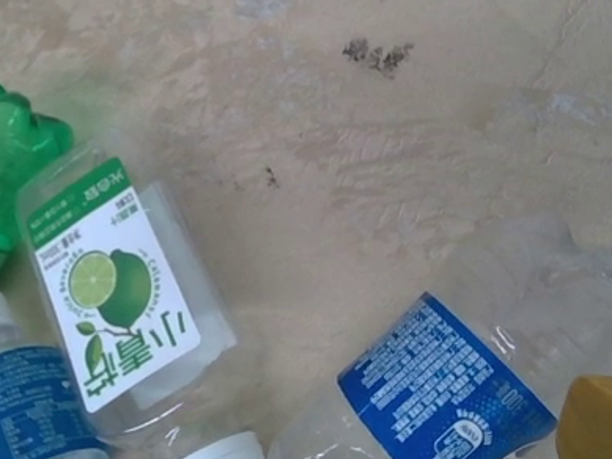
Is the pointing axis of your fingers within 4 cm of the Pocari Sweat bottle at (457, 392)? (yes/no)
No.
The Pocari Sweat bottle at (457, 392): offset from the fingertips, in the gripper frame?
Right by 5.8 cm, down by 5.7 cm, forward by 5.9 cm.
